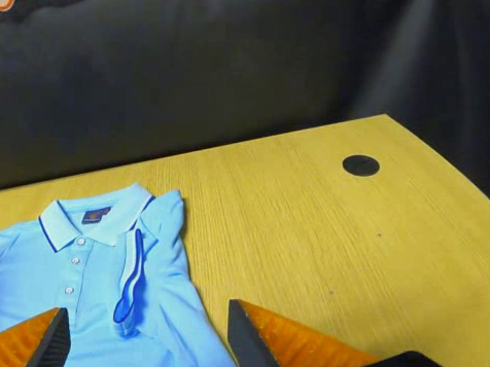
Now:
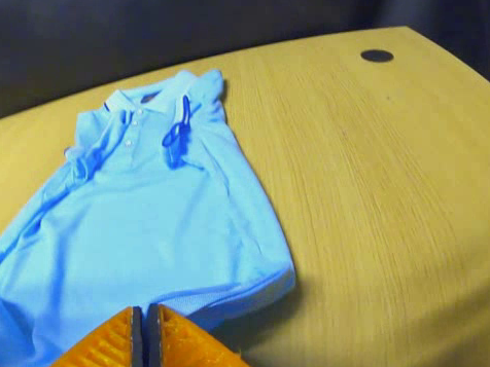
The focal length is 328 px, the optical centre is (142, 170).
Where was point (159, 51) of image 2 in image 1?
[104, 145]
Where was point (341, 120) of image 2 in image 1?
[325, 270]
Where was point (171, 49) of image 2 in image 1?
[118, 144]
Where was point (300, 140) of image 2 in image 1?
[278, 302]
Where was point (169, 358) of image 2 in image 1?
on the gripper
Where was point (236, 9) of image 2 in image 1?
[199, 99]
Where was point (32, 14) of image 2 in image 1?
out of view
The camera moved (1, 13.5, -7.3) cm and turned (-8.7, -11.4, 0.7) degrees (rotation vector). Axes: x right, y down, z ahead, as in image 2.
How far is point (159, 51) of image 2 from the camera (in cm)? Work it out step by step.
In image 1: (104, 145)
Lens distortion: too large to triangulate
Depth by eye ≈ 60.2 cm
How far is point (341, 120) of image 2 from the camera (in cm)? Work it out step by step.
In image 1: (325, 270)
Lens distortion: too large to triangulate
Depth by eye ≈ 32.3 cm
